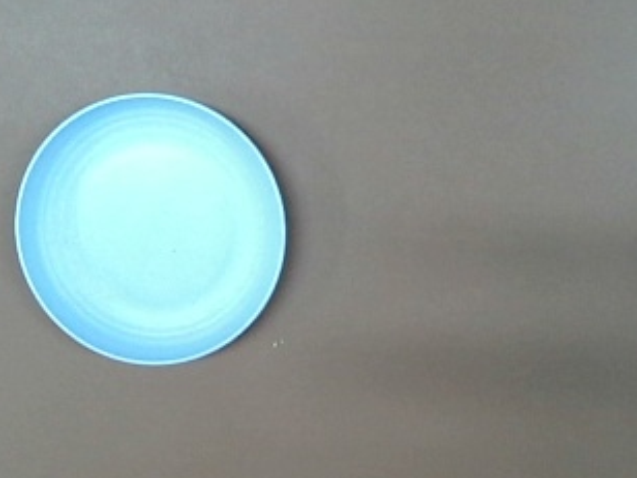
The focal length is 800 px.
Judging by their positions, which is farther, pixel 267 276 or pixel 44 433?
pixel 44 433

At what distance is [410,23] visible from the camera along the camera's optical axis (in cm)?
58.3

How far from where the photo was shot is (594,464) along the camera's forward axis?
0.620m

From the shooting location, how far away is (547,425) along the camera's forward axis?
0.617m

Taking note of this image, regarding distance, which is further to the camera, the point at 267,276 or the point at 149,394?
the point at 149,394

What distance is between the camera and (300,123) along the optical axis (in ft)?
1.948

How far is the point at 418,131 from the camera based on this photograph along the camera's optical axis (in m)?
0.592

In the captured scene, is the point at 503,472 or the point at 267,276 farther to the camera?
the point at 503,472

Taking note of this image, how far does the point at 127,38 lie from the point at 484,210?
29.2 centimetres

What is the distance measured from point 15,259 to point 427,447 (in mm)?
351

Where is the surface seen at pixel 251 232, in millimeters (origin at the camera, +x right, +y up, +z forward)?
(-50, 4, 591)

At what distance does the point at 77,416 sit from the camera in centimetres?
62.7

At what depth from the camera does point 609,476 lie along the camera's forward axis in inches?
24.44

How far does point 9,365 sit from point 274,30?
33.0 cm

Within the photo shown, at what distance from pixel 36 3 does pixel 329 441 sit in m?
0.397

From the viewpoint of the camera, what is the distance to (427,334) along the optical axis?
24.06 inches

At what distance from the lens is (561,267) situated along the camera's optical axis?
60.2 centimetres

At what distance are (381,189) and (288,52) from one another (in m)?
0.120

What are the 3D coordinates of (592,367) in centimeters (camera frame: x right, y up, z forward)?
(20.8, -9.8, 61.1)

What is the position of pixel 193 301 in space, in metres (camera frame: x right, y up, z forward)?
(-0.095, -0.047, 0.603)

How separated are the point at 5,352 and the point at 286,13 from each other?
339 mm
